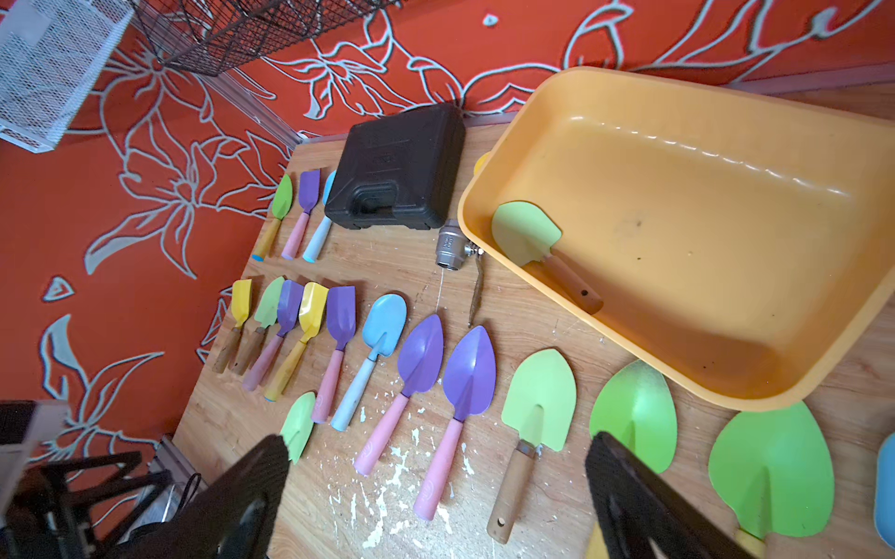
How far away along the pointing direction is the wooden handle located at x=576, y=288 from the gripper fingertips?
246 millimeters more.
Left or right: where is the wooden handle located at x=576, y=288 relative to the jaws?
Easy: right.
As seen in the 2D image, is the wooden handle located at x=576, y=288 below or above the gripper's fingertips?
In the 2D image, the wooden handle located at x=576, y=288 is above the gripper's fingertips.
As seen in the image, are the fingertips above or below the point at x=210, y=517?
The fingertips appear above the point at x=210, y=517 in the image.
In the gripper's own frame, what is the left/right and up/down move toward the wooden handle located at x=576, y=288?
The gripper should go 153 millimeters right and 83 millimeters down.
